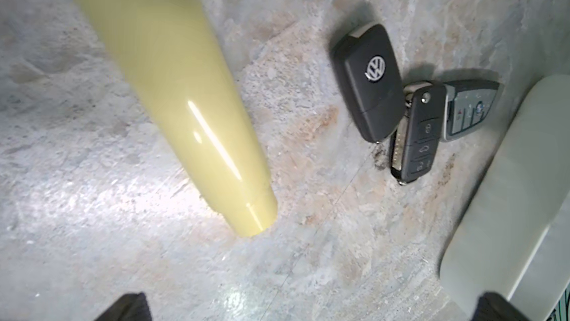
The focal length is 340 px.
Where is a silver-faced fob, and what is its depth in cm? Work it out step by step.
Pixel: (469, 95)
Edge pixels: (468, 133), (471, 79)
Apparent size = √((471 − 468)² + (133 − 79)²) = 54 px
Actual size ≈ 3.8 cm
Distance from the camera = focal length × actual size / apparent size = 340 × 3.8 / 54 = 23.9 cm
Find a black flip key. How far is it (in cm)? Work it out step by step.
Pixel: (419, 129)
Edge pixels: (407, 182), (429, 82)
Apparent size = √((429 − 407)² + (182 − 82)²) = 102 px
Actual size ≈ 6.4 cm
Distance from the camera = focal length × actual size / apparent size = 340 × 6.4 / 102 = 21.3 cm
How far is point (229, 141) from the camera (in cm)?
12.8
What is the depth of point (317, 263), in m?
0.226
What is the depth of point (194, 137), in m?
0.120
